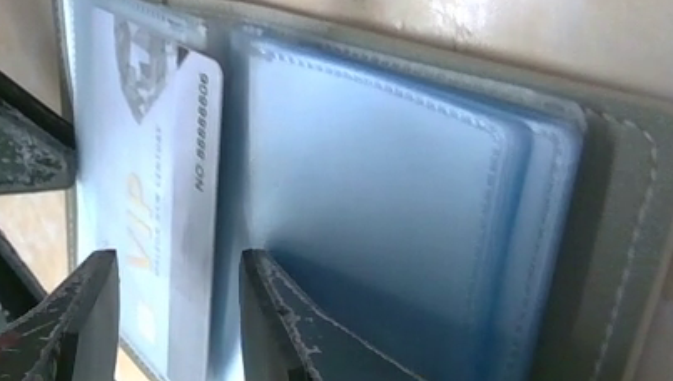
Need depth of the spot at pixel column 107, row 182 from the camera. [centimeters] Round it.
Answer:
18 centimeters
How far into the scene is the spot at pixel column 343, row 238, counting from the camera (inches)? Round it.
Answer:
5 inches
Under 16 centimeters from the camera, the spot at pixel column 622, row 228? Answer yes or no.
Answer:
yes
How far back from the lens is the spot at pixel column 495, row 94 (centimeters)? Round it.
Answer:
11 centimeters
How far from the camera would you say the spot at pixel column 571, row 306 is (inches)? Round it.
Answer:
4 inches
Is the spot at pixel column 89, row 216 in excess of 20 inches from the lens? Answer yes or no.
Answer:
no
